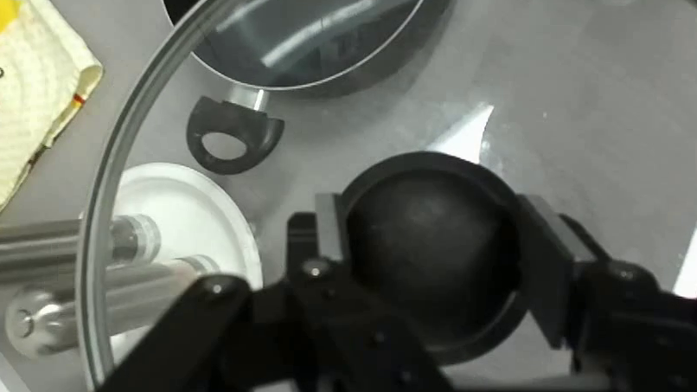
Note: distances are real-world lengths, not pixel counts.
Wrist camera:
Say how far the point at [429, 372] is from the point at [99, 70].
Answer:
64.7 cm
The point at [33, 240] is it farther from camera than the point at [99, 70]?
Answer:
no
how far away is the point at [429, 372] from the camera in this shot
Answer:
9.3 cm from the camera.
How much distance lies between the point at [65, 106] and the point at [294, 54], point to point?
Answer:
Close to 52.5 cm.
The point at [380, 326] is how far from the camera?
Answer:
Roughly 10.3 cm.
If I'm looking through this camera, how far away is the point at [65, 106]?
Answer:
66.6 cm from the camera.
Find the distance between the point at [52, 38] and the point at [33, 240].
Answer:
29.9 cm
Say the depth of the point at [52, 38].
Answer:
Looks like 67.5 cm.
